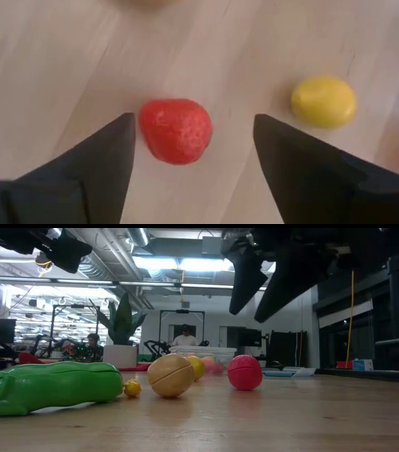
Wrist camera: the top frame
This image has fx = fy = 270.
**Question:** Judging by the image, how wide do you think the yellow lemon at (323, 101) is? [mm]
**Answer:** I'd put it at 50mm.

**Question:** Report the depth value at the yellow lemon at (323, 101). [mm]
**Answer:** Around 204mm.

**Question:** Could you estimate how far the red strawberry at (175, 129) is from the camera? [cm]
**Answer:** Depth: 15.9cm.

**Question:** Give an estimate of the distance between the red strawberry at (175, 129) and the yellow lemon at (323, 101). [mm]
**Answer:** They're about 123mm apart.

